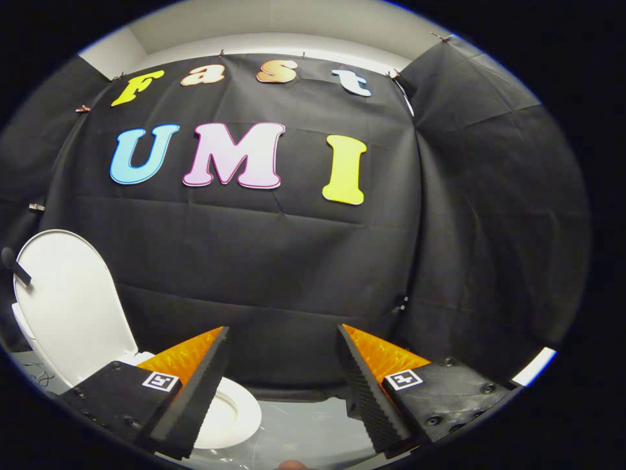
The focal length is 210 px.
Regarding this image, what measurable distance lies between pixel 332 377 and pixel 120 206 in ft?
3.985

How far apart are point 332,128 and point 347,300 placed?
0.760 metres

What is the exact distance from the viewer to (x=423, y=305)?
706mm

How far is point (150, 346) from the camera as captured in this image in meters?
0.576

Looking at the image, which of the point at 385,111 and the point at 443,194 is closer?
the point at 443,194

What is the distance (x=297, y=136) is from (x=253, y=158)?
0.193 meters

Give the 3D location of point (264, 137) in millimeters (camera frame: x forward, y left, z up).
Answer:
(705, 168, 419)

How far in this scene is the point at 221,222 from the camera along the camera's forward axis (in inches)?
26.23

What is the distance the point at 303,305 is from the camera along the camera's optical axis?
705 millimetres

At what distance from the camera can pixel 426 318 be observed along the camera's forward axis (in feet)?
2.236

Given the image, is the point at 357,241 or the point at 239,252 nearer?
the point at 239,252

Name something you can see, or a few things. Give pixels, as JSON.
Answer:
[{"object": "grey shiny floor", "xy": [306, 424]}]

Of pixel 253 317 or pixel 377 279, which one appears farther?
pixel 377 279

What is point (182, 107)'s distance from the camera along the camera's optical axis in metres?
0.649

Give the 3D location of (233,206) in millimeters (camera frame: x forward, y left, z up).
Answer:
(676, 265, 112)

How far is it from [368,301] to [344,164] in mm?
591

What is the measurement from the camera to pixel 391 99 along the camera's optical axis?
2.742 feet

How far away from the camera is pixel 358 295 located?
2.440ft
